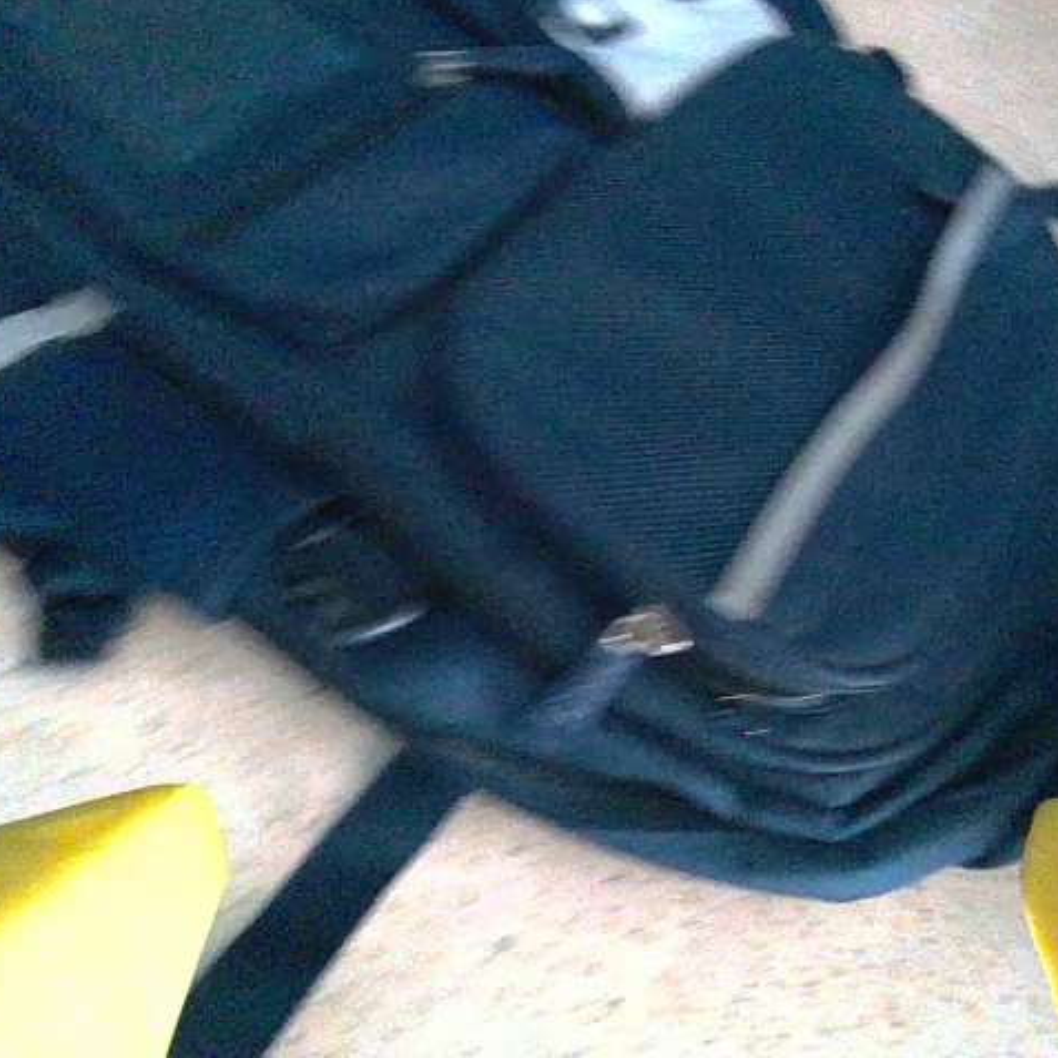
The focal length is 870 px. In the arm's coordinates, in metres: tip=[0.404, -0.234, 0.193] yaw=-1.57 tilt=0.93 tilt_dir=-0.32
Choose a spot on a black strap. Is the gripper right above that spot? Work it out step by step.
Black strap: pixel (322, 903)
Going straight down, the gripper lands at: (380, 861)
Offset right in the picture ≈ -0.014 m
Offset up in the picture ≈ -0.011 m
Picture right, in the arm's axes = (cos(yaw), sin(yaw)) = (cos(-1.57), sin(-1.57)) = (0.001, -1.000)
Picture up, in the arm's axes = (-sin(yaw), cos(yaw)) = (1.000, 0.001)
Move = offset right × picture right + offset up × picture up = -0.014 × (0.001, -1.000) + (-0.011) × (1.000, 0.001) = (-0.011, 0.014) m
New position = tip + move = (0.404, -0.234) + (-0.011, 0.014) = (0.393, -0.220) m
Distance to move = √((-0.011)² + 0.014²) = 0.018 m
Lined up (within 0.02 m)? 0.018 < 0.02, so yes
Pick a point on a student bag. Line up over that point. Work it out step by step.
Student bag: pixel (675, 393)
Going straight down, the gripper lands at: (380, 861)
Offset right in the picture ≈ 0.052 m
Offset up in the picture ≈ 0.115 m
Picture right, in the arm's axes = (cos(yaw), sin(yaw)) = (cos(-1.57), sin(-1.57)) = (0.001, -1.000)
Picture up, in the arm's axes = (-sin(yaw), cos(yaw)) = (1.000, 0.001)
Move = offset right × picture right + offset up × picture up = 0.052 × (0.001, -1.000) + 0.115 × (1.000, 0.001) = (0.115, -0.052) m
New position = tip + move = (0.404, -0.234) + (0.115, -0.052) = (0.519, -0.286) m
Distance to move = √(0.115² + (-0.052)²) = 0.126 m
Lined up to begin with (within 0.02 m)? 0.126 ≥ 0.02, so no
